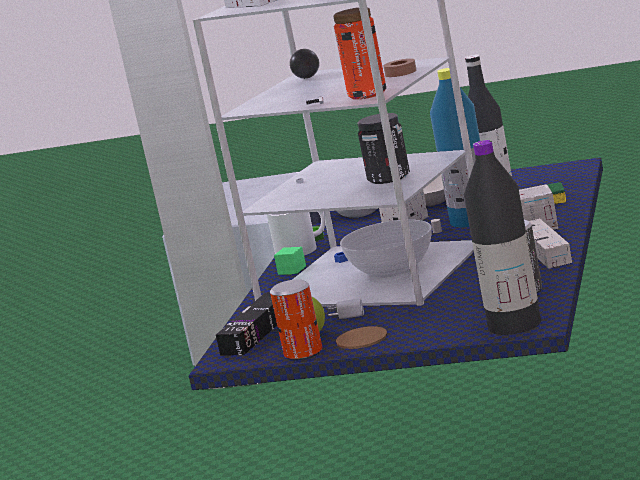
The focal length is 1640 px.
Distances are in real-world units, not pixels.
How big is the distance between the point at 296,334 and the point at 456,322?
271 mm

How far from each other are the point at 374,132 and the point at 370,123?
0.058 feet

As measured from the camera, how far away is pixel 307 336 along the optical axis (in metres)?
2.72

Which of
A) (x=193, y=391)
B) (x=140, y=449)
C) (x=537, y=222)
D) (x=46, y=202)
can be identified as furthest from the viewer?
(x=46, y=202)

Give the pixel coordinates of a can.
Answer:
(296,319)

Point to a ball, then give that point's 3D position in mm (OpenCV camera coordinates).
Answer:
(304,63), at (-29, -331, 3080)

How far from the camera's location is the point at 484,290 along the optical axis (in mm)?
2651

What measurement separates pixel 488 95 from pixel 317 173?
43.2 cm

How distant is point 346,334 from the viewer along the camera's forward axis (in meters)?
2.79

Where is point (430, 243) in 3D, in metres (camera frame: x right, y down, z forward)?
(0.214, 0.007, 3.184)

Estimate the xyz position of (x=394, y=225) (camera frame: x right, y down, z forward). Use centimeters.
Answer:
(14.2, -2.8, 313.1)

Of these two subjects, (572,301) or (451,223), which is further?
(451,223)

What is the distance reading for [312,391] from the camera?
4.29 m

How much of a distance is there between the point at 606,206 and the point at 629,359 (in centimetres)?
131.6

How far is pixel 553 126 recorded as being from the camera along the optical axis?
21.165 ft

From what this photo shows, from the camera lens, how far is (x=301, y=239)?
328.3cm

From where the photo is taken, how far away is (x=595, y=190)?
3343 mm

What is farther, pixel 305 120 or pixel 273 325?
pixel 305 120

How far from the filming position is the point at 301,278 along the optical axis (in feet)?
10.29
